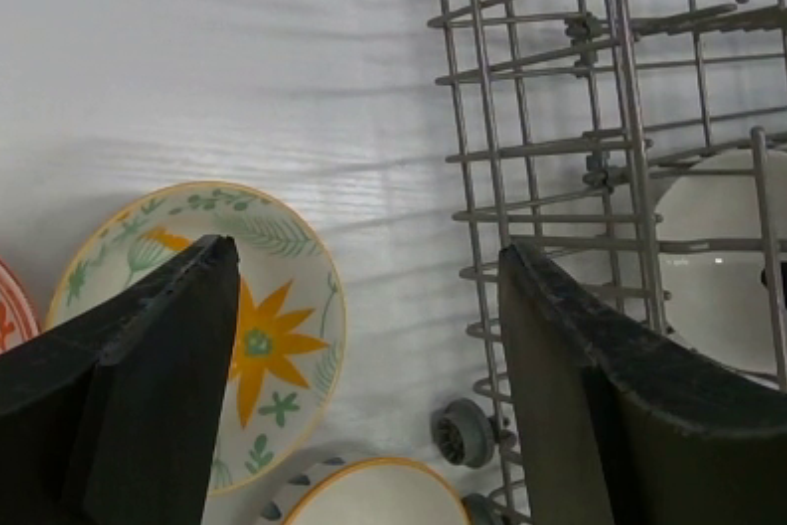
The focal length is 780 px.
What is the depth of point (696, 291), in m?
0.42
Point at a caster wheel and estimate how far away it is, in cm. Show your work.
Pixel: (464, 434)
Endpoints: (449, 404), (480, 466)
Size in the image = √((480 - 449)² + (466 - 404)²) = 69 px
True size ≈ 3.5 cm
Depth = focal length × true size / size in the image = 780 × 3.5 / 69 = 39.6 cm
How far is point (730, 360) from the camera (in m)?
0.41
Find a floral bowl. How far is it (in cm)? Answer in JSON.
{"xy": [291, 329], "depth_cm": 34.0}
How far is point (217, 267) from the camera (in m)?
0.13
